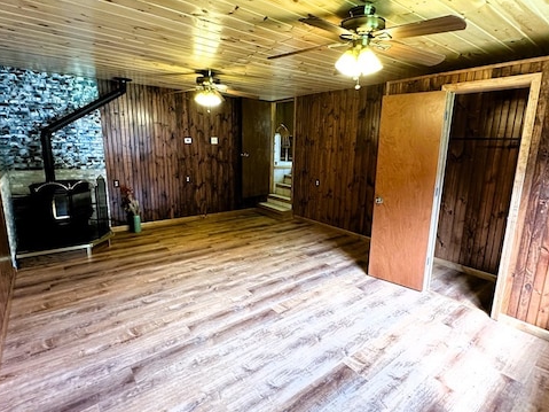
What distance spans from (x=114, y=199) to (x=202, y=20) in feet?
12.7

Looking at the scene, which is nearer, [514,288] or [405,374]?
[405,374]

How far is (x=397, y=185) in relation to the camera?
3.13 m

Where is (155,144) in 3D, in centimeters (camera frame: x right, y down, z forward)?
(-216, -114, 530)

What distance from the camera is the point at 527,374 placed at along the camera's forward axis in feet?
6.62

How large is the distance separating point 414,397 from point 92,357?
2.23 m

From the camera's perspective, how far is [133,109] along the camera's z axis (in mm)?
4980

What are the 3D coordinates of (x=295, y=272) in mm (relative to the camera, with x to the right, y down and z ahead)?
(260, 810, 3541)

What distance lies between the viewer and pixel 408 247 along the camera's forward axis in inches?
123

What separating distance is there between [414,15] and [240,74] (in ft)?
8.03

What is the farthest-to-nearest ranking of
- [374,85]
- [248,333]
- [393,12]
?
[374,85] → [248,333] → [393,12]

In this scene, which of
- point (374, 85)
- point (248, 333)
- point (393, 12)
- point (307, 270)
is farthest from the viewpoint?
point (374, 85)

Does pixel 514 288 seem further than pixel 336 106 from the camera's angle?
No

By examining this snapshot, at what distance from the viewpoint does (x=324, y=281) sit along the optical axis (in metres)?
3.32

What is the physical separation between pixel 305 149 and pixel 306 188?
78 cm

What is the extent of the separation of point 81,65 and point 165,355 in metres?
3.66

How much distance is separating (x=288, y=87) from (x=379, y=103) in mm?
1535

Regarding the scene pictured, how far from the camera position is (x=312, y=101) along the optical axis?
17.8 feet

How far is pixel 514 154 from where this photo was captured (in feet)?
10.3

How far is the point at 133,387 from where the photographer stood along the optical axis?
1900 millimetres

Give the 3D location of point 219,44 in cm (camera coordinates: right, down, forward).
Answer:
(-52, -154, 272)

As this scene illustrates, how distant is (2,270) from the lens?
271 centimetres

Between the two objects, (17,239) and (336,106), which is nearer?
(17,239)
